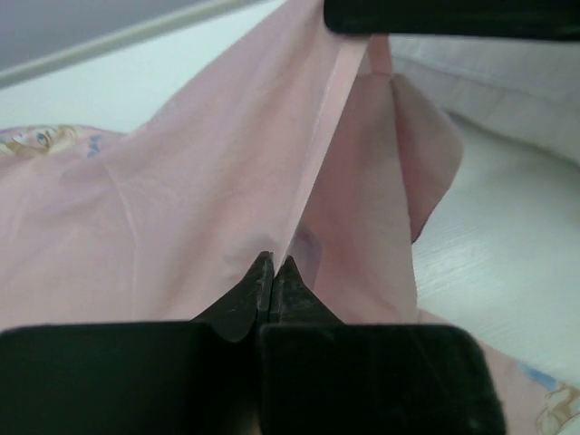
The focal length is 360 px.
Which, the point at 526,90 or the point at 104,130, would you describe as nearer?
the point at 526,90

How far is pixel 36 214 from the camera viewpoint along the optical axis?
37.3 cm

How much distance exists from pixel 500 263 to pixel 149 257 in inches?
13.06

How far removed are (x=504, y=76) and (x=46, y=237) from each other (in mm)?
453

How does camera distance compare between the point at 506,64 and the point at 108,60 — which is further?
the point at 108,60

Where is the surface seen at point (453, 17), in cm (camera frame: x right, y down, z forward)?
(4.7, -6.0, 10.2)

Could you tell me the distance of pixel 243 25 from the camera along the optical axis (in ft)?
1.523

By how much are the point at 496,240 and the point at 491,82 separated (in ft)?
0.492

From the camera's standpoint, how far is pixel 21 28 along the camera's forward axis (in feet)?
1.448

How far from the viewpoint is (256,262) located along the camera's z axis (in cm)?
13.1

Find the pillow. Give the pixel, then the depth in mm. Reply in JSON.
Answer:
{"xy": [507, 91], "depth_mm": 289}

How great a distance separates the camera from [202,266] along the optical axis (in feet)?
0.995

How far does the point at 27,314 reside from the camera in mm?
339

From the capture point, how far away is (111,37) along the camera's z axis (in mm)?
479

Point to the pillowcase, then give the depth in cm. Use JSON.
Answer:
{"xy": [182, 207], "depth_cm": 31.6}

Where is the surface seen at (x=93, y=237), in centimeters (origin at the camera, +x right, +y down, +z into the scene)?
(-19.9, 1.5, 35.3)

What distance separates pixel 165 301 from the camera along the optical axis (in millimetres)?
309

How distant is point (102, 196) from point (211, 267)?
15.9 centimetres

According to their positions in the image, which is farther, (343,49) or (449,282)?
(449,282)
